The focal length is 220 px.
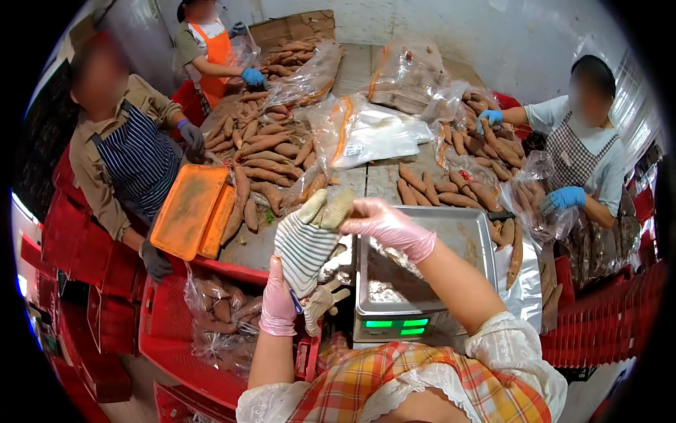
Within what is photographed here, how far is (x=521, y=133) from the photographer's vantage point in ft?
4.436

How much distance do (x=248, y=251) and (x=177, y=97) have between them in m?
2.266

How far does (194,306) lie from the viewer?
0.542 meters

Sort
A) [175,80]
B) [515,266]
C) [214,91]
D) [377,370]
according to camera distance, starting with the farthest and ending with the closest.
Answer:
[175,80] > [214,91] > [515,266] > [377,370]

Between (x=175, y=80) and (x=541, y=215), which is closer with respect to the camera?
(x=541, y=215)

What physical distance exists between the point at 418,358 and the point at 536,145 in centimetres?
268.7

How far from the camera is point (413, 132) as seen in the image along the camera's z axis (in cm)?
72.2

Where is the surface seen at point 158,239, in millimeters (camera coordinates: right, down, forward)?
(-556, 86, 470)

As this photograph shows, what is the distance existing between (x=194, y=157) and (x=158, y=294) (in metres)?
0.552

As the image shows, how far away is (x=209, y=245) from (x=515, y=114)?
1.191 m

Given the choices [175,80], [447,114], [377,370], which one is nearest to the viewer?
[377,370]

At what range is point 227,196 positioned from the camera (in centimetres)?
58.0

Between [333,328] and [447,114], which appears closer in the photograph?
[447,114]

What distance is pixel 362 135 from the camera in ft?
2.538

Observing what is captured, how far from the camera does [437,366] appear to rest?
206mm

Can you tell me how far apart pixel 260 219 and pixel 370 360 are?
0.484 meters

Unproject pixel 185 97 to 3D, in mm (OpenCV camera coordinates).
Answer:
(-1578, -1139, 1508)

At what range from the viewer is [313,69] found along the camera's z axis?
0.784m

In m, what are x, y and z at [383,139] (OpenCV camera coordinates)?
(0.144, -0.251, 0.728)

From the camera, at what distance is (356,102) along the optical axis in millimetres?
732

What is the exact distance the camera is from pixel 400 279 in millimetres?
429

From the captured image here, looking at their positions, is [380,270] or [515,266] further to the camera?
[515,266]

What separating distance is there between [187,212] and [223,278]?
0.257m
